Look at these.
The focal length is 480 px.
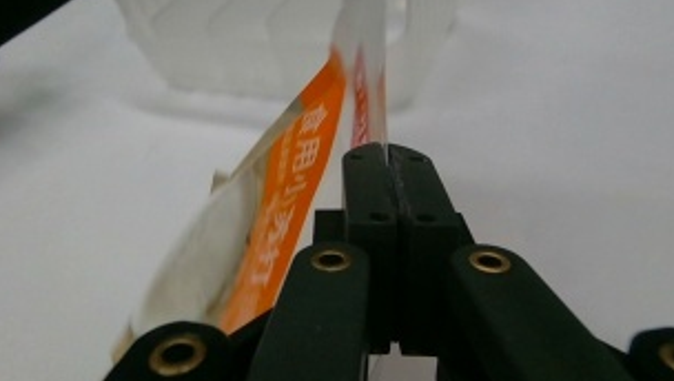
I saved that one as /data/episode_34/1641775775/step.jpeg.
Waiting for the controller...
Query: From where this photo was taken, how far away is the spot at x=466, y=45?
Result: 0.332 metres.
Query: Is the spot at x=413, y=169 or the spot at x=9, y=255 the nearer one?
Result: The spot at x=413, y=169.
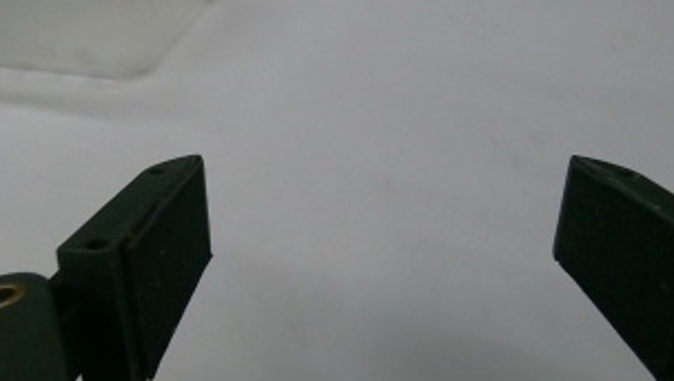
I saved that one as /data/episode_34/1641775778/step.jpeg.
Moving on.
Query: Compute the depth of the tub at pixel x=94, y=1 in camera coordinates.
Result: 0.226 metres.
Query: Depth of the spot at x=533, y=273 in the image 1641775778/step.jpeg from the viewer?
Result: 0.174 metres.
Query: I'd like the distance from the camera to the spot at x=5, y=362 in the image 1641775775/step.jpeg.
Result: 0.246 metres.
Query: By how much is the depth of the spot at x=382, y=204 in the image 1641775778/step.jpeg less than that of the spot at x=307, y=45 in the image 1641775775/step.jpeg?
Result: 0.080 metres.
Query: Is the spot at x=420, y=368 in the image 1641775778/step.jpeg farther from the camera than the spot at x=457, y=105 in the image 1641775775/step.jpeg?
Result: Nope.
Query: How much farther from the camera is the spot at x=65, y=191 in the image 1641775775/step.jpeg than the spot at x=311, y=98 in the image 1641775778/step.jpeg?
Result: 0.080 metres.
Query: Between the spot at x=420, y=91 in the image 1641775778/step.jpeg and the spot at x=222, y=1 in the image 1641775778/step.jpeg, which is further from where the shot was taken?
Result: The spot at x=222, y=1 in the image 1641775778/step.jpeg.
